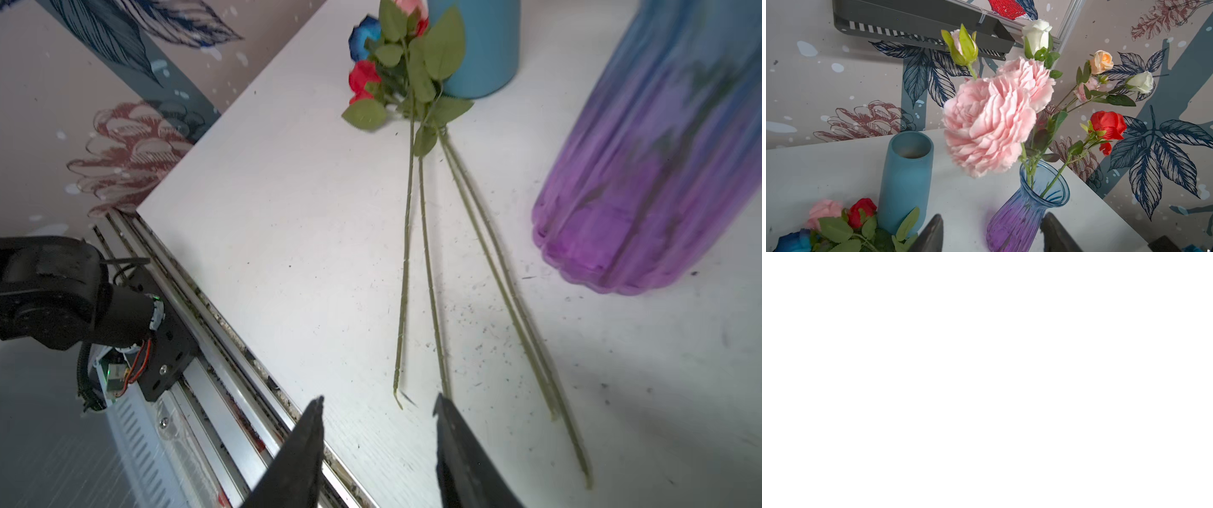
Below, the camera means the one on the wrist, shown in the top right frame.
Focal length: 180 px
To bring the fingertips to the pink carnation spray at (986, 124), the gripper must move 0.1 in to the left, 1.3 in up and 1.7 in forward.
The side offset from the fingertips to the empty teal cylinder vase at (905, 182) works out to 5.6 in to the left.
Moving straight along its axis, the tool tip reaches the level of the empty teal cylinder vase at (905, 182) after 6.3 in.
